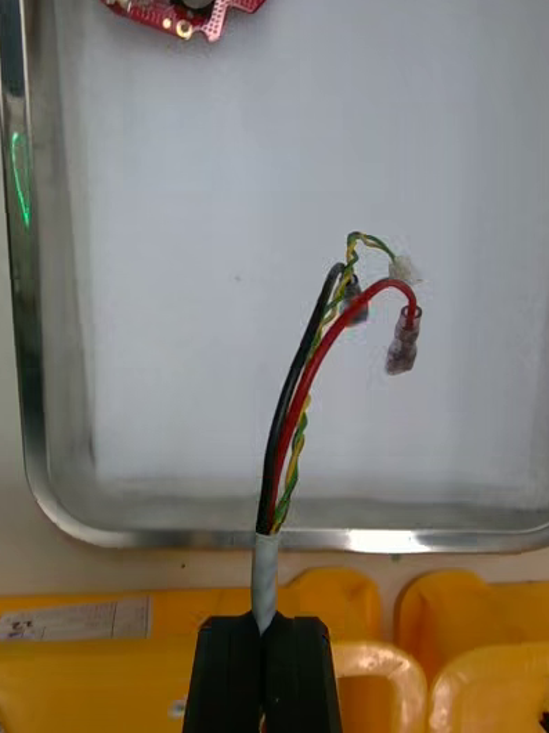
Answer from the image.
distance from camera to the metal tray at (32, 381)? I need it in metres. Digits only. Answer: 0.232
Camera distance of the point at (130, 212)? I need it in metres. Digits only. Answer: 0.239
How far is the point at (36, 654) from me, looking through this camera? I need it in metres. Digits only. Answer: 0.216
